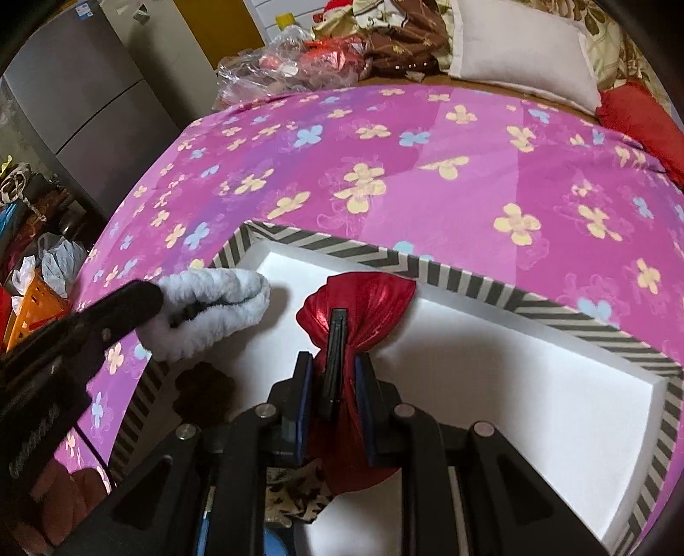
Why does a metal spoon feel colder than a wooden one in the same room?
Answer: Metal conducts heat away from your hand faster than wood does, so it feels colder even at the same temperature.
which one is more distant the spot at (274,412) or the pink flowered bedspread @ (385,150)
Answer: Between the spot at (274,412) and the pink flowered bedspread @ (385,150), the greater distance from the camera belongs to the pink flowered bedspread @ (385,150).
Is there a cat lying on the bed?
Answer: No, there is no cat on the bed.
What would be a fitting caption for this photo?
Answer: Gripper holding a shiny red hair accessory
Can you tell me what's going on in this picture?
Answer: A black gripper holds a shiny red fabric piece over a white box with a striped rim, which sits on a flowery pink and purple bedspread.
